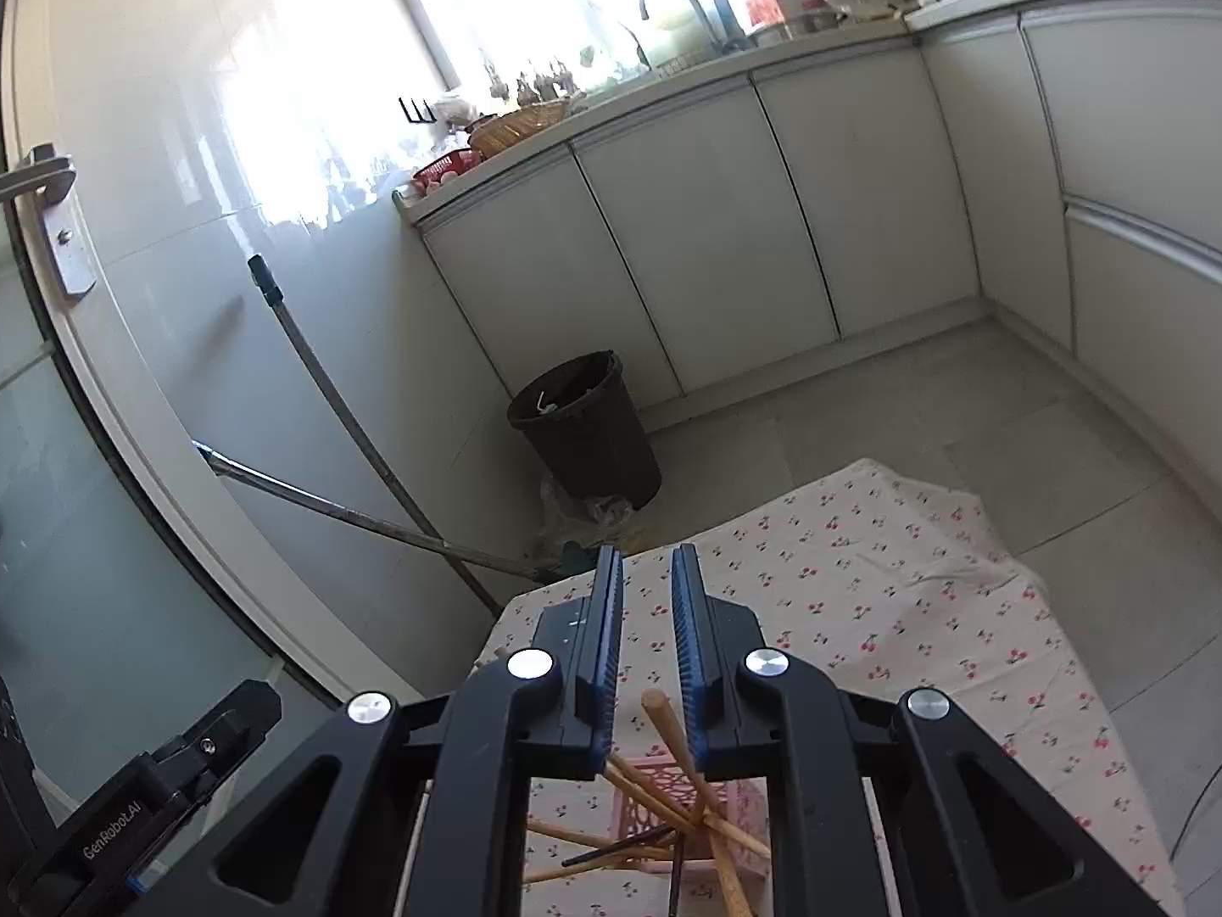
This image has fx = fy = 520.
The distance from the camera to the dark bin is 99.4 centimeters.
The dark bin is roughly 21.2 centimeters across.
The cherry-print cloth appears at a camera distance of 41.6 centimeters.
